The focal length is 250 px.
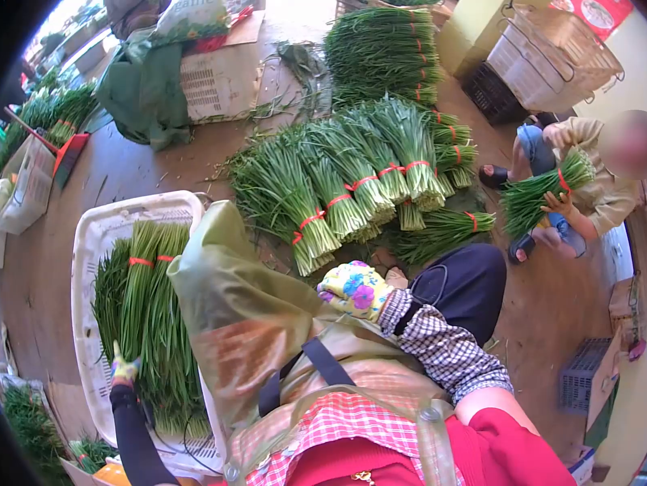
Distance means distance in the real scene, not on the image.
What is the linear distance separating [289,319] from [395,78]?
114.9 centimetres

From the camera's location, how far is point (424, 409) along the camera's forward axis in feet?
0.64

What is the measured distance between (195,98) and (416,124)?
0.89 metres

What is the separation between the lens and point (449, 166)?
0.96 m

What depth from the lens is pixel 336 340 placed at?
35.6cm

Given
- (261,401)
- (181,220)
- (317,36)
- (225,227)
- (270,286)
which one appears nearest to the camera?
(261,401)

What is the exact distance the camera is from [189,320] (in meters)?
0.34

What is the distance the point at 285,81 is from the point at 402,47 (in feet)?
2.04

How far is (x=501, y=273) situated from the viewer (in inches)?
15.70

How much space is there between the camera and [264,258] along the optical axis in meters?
0.85

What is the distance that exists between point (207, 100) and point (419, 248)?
1.06m

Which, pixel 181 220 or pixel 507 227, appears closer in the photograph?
pixel 181 220

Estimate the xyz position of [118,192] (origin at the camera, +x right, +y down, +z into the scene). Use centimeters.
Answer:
(-101.6, -25.6, 88.8)

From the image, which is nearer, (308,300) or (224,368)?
(224,368)

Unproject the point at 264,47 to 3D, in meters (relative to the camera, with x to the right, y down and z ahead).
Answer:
(-0.409, -1.245, 1.185)

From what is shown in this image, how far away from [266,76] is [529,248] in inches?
66.16

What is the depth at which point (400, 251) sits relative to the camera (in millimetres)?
884

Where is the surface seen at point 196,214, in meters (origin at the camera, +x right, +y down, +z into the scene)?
(-0.276, -0.063, 0.484)

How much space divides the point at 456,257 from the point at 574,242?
2.751ft

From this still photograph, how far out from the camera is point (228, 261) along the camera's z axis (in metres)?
0.38

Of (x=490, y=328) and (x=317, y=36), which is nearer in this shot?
(x=490, y=328)

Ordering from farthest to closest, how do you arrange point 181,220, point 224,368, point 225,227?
point 181,220 > point 225,227 > point 224,368

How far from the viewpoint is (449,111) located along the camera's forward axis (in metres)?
1.21
